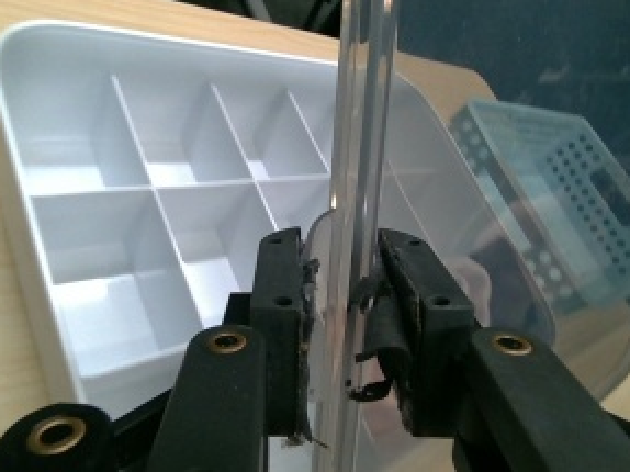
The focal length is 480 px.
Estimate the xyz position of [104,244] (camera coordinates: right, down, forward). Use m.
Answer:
(-0.113, 0.005, 0.252)

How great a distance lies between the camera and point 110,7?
1.179 ft

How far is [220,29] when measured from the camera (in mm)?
420

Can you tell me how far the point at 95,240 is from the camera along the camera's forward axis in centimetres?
24.7

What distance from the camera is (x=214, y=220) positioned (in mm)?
292

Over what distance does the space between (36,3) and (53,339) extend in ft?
0.884

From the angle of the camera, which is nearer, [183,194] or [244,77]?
[183,194]

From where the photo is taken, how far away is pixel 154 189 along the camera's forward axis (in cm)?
23.1

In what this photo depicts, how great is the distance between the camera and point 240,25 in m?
0.439

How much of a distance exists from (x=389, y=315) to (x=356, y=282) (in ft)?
0.039

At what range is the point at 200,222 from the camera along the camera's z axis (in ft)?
0.944

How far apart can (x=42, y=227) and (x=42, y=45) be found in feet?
0.283

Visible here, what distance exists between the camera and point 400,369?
0.264 ft

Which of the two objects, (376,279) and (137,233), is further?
(137,233)

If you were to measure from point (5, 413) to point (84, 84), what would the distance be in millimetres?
168

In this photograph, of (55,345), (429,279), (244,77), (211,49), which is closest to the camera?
(429,279)

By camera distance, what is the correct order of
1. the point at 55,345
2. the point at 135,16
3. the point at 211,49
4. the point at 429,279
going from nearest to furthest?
the point at 429,279 < the point at 55,345 < the point at 211,49 < the point at 135,16

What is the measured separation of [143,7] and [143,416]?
0.395 m

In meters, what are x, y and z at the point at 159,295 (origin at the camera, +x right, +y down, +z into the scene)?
(-0.082, 0.031, 0.249)

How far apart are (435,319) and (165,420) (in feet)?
0.142

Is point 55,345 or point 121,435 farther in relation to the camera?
point 55,345

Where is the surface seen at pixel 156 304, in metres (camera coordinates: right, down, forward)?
(-0.084, 0.036, 0.251)

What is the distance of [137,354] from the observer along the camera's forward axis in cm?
24.1
